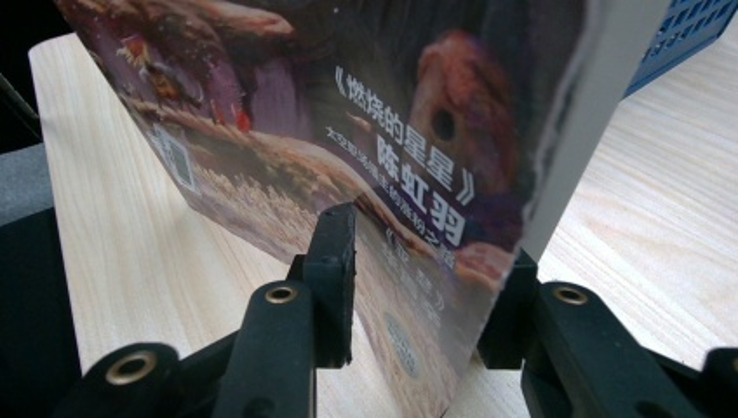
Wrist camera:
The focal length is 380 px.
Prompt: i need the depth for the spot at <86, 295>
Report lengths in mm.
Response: 191 mm

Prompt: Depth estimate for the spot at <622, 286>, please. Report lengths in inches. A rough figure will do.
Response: 7 in

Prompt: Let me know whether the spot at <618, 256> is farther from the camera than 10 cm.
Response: yes

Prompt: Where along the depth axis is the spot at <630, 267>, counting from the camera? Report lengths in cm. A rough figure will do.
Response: 18 cm

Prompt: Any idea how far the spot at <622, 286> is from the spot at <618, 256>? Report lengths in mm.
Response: 17 mm

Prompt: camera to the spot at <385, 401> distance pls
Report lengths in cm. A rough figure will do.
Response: 15 cm

